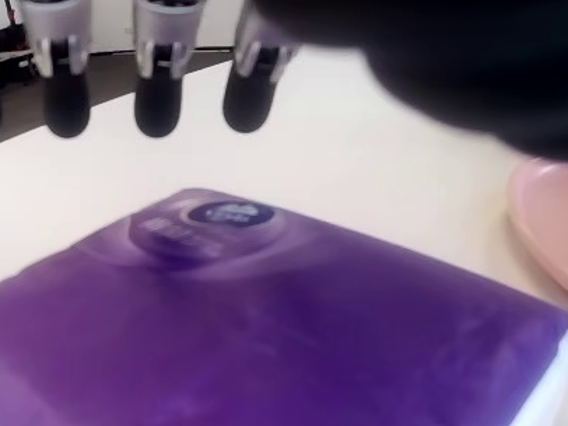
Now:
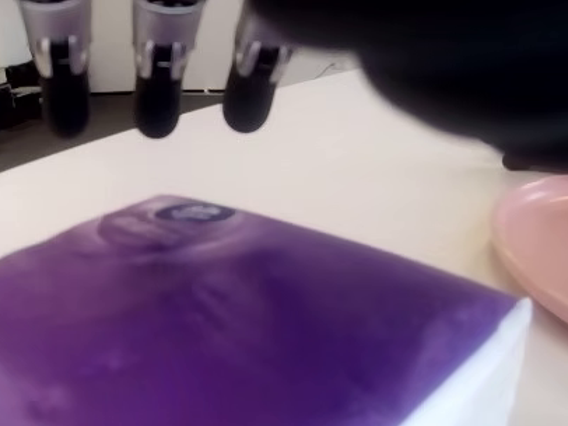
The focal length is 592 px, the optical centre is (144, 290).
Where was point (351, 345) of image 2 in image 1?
[425, 378]
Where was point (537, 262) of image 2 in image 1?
[554, 241]
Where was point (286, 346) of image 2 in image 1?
[360, 382]
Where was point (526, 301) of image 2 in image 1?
out of view
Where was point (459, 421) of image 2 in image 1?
out of view
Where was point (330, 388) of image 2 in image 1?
out of view
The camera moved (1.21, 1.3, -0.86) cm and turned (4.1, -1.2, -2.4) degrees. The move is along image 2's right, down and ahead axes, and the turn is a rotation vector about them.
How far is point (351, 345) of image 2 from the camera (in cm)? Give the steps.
In image 1: (425, 378)
Lens distortion: too large to triangulate
Depth by eye ≈ 9.1 cm
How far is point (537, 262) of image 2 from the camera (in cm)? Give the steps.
In image 1: (554, 241)
Lens distortion: too large to triangulate
Depth by eye ≈ 21.0 cm
